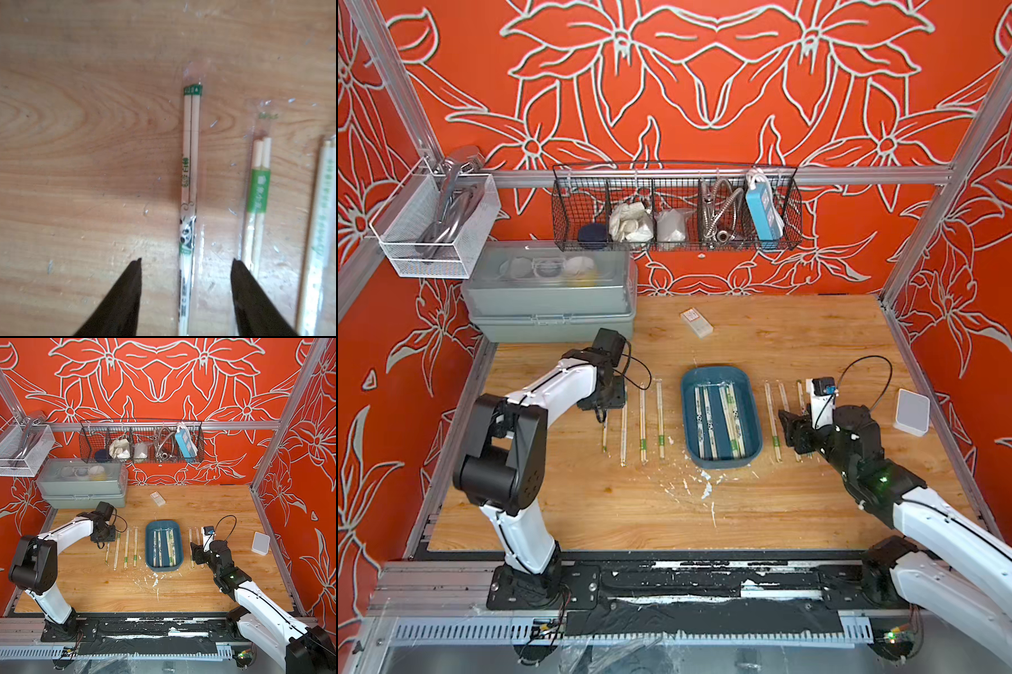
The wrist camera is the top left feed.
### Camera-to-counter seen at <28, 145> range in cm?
Estimated at 14.3 cm.

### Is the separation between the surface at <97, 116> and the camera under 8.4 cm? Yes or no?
no

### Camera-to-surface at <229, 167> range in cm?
Maybe 12.6 cm.

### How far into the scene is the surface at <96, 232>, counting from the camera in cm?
14.5 cm.

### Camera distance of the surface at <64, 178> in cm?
Around 14.3 cm.

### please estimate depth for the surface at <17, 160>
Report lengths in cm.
Around 14.6 cm.

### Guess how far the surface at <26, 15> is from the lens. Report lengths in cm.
About 13.1 cm from the camera.

